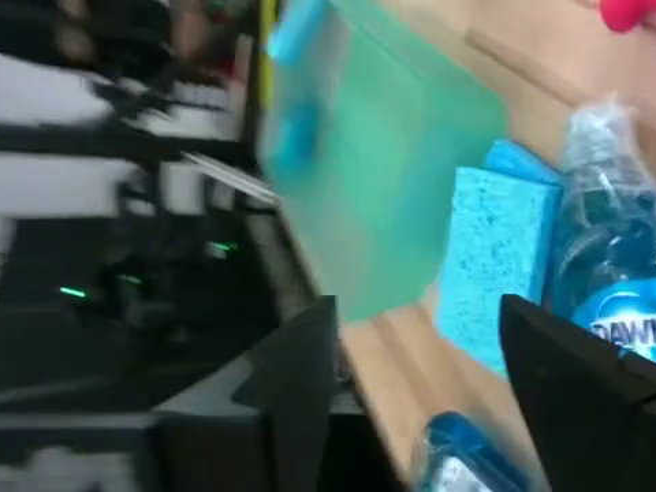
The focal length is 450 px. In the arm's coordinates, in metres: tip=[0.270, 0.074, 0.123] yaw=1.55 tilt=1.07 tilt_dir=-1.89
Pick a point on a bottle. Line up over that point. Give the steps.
Bottle: pixel (641, 289)
Spot straight below the gripper: (652, 280)
Error right in the image ≈ -0.003 m
Error up in the image ≈ -0.003 m
Image right, in the arm's axes = (cos(yaw), sin(yaw)) = (cos(1.55), sin(1.55)) = (0.021, 1.000)
Image up, in the arm's axes = (-sin(yaw), cos(yaw)) = (-1.000, 0.021)
Move = error right × image right + error up × image up = -0.003 × (0.021, 1.000) + (-0.003) × (-1.000, 0.021) = (0.003, -0.003) m
Goal = tip + move = (0.270, 0.074) + (0.003, -0.003) = (0.273, 0.071) m
Distance to move = √(0.003² + (-0.003)²) = 0.004 m
Lined up before moving (within 0.02 m)? 0.004 < 0.02, so yes
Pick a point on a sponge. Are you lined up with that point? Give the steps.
Sponge: pixel (495, 260)
Spot straight below the gripper: (652, 280)
Error right in the image ≈ -0.079 m
Error up in the image ≈ -0.003 m
Image right, in the arm's axes = (cos(yaw), sin(yaw)) = (cos(1.55), sin(1.55)) = (0.021, 1.000)
Image up, in the arm's axes = (-sin(yaw), cos(yaw)) = (-1.000, 0.021)
Move = error right × image right + error up × image up = -0.079 × (0.021, 1.000) + (-0.003) × (-1.000, 0.021) = (0.001, -0.079) m
Goal = tip + move = (0.270, 0.074) + (0.001, -0.079) = (0.271, -0.005) m
Distance to move = √(0.001² + (-0.079)²) = 0.079 m
Lined up (within 0.02 m)? 0.079 ≥ 0.02, so no
